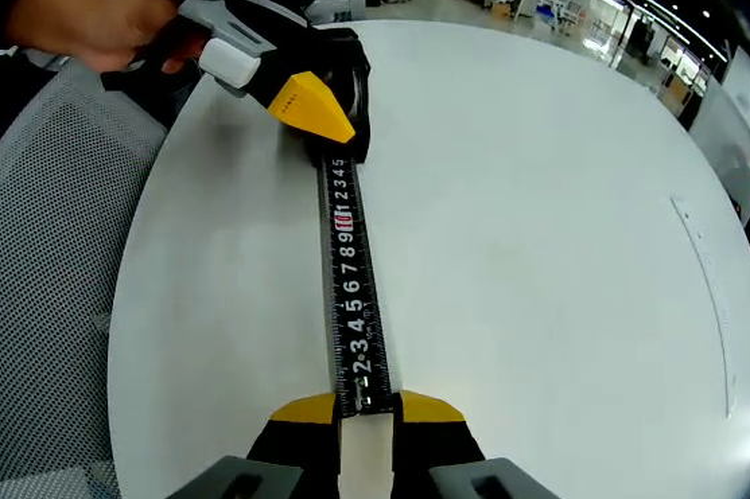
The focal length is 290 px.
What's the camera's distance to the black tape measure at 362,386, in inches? Relative to the camera, the black tape measure at 362,386 sits at a depth of 4.2 inches.
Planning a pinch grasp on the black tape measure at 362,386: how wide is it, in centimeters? The span of the black tape measure at 362,386 from edge to edge is 2.2 centimeters.
